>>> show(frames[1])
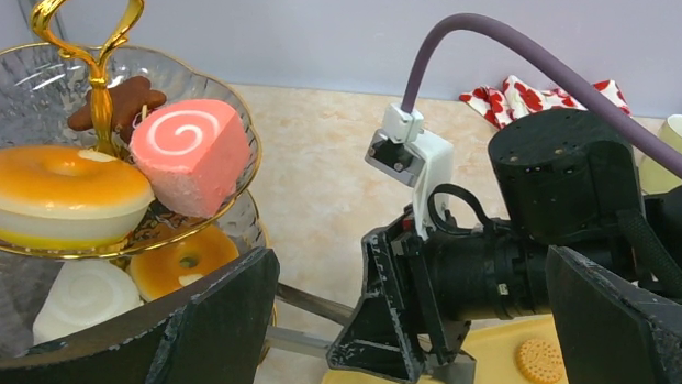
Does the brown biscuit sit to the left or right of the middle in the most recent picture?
left

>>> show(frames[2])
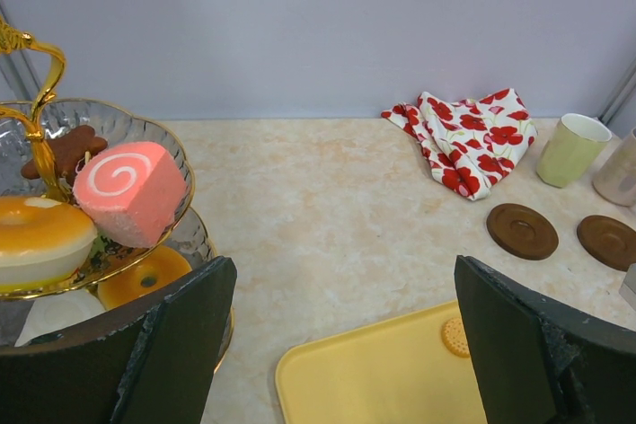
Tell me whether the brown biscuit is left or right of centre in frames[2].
left

